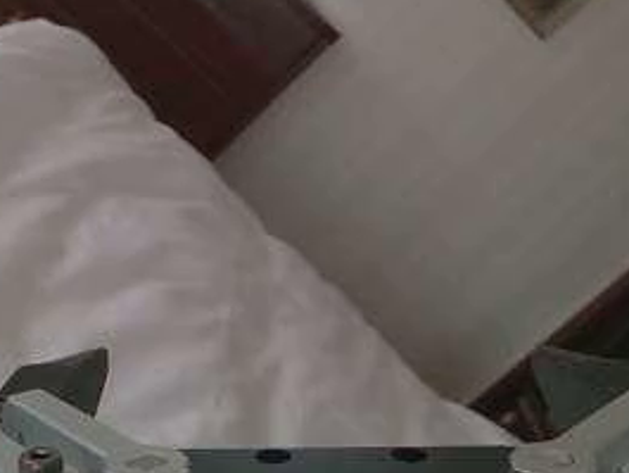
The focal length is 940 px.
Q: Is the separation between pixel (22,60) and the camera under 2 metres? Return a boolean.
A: True
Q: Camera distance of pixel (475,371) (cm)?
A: It's roughly 398.6 centimetres from the lens.
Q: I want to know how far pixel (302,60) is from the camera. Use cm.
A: I'd say 304.2 centimetres.
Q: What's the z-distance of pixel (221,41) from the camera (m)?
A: Pixel (221,41) sits about 3.002 metres away.
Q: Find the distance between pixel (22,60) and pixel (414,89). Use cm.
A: I get 249.0 centimetres.
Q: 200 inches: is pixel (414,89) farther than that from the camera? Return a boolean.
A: False
